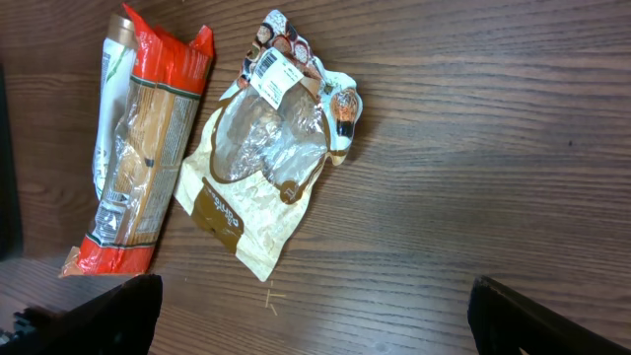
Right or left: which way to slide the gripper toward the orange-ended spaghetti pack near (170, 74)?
left
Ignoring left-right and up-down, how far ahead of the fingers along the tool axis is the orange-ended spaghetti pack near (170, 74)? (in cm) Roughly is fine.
24
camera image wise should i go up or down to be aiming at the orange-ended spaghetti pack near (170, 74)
up
